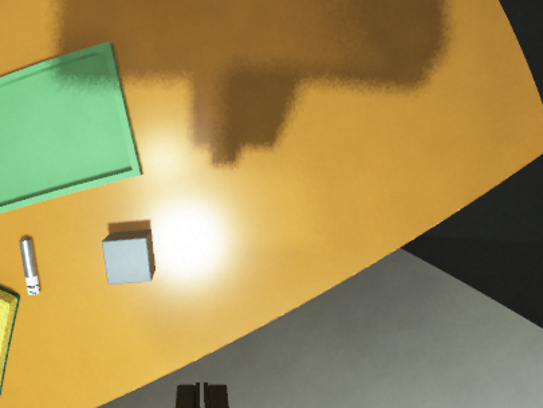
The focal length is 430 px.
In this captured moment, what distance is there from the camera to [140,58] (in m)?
0.289

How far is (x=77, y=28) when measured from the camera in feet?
0.912

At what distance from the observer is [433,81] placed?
32.9 cm

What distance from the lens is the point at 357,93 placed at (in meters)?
0.320

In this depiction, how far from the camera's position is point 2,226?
286 mm

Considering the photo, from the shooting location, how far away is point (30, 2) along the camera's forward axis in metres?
0.268

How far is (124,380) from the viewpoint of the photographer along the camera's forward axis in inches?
12.51

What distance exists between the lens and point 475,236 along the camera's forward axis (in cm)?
130.9
